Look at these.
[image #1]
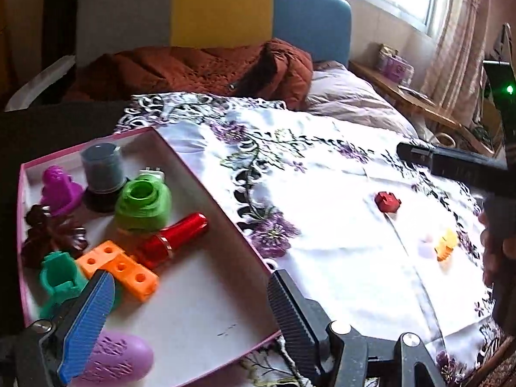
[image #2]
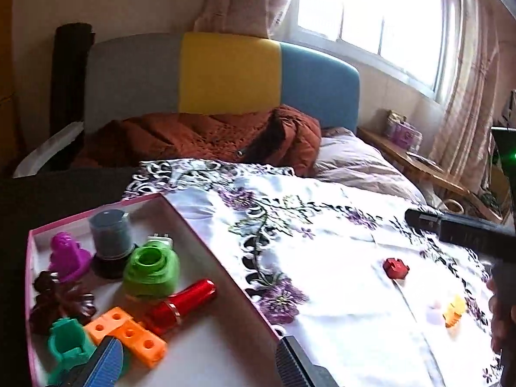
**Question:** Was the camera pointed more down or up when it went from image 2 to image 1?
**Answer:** down

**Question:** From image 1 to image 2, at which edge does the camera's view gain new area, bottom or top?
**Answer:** top

